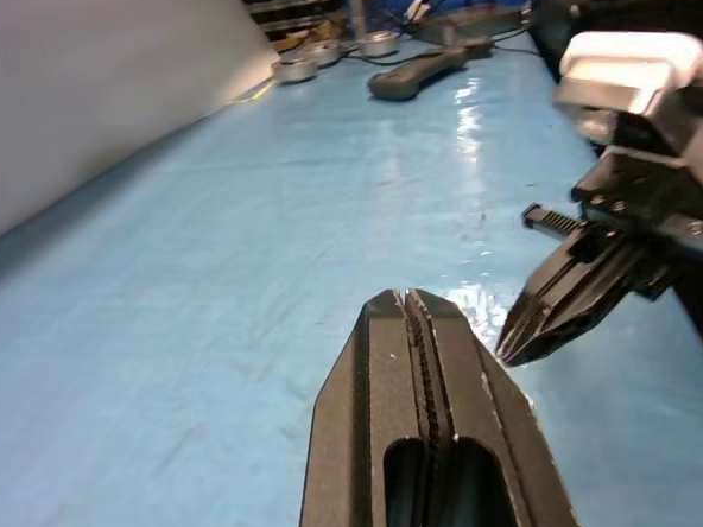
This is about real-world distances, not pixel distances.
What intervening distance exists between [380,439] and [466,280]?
0.990 feet

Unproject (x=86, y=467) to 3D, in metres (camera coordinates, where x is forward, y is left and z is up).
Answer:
(0.286, 0.161, -0.124)

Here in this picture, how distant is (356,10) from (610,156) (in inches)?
38.89

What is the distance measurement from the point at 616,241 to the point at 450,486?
0.169 meters

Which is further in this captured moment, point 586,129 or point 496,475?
point 586,129

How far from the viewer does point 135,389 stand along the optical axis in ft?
1.082

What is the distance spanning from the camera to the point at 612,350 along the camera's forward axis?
10.92 inches

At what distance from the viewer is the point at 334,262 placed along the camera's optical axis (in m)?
0.405

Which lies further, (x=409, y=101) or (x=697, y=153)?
(x=409, y=101)

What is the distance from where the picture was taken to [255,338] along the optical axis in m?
0.348

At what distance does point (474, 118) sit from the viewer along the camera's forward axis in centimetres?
60.2

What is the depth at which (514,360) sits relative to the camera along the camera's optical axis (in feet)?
0.653

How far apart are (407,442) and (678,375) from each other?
26.5cm

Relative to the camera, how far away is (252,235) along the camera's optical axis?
474mm

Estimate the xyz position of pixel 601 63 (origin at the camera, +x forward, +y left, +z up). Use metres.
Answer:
(0.168, -0.092, 0.074)

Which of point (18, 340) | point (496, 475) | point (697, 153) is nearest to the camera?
point (496, 475)

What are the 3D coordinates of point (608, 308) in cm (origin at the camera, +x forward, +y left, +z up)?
(19.1, -10.6, -1.9)

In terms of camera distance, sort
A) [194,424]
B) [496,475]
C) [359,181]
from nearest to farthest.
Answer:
[496,475] < [194,424] < [359,181]

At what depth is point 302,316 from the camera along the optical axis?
35.8 centimetres

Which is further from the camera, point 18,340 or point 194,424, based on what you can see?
point 18,340

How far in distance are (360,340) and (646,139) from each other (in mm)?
163

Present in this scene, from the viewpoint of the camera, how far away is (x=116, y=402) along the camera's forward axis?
0.325m

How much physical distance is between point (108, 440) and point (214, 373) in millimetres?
75
